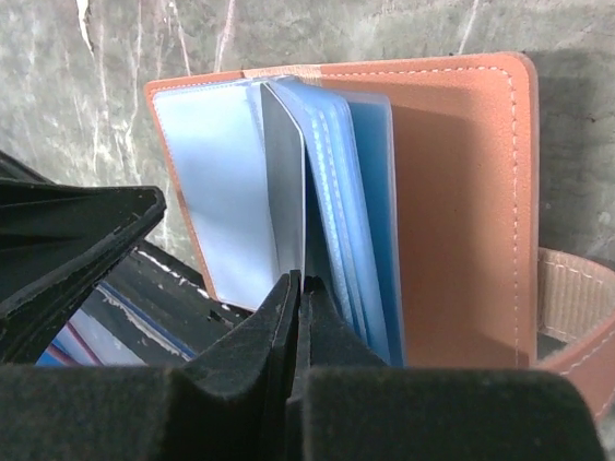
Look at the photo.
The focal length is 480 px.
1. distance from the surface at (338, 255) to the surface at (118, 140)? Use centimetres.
Straight line: 18.4 cm.
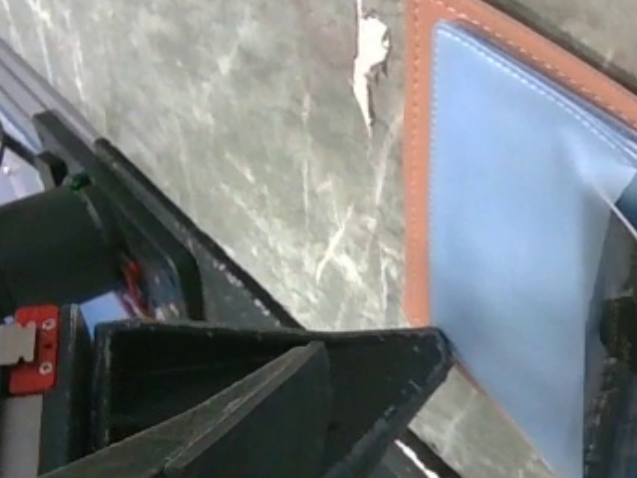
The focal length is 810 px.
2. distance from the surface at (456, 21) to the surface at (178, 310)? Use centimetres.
Straight line: 28.2 cm.
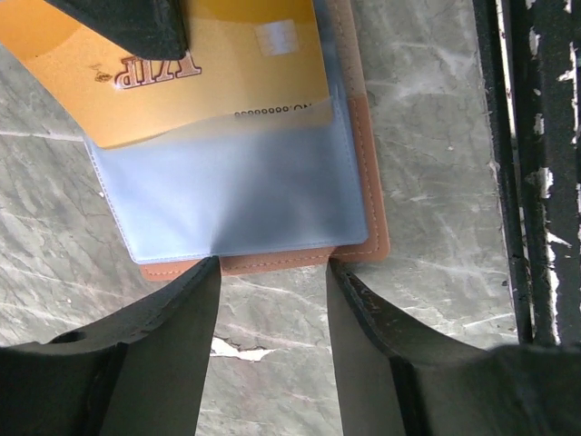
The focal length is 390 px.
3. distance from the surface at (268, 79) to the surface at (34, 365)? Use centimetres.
Straight line: 9.3 cm.
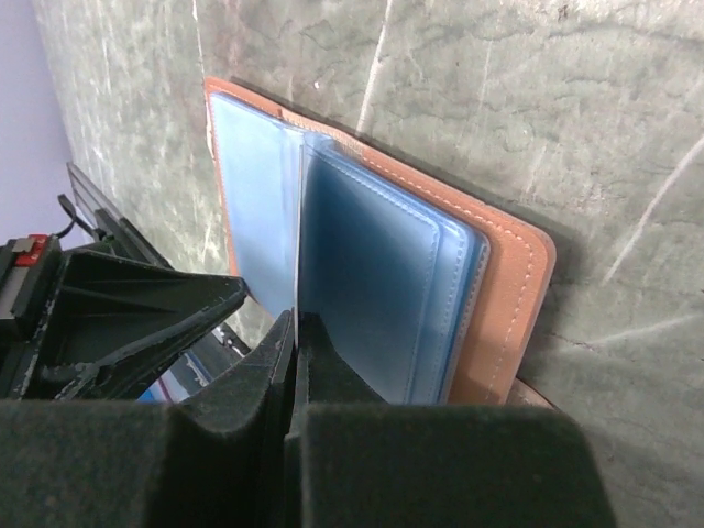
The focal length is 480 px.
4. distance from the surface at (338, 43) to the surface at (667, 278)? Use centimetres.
Straight line: 10.2 cm.
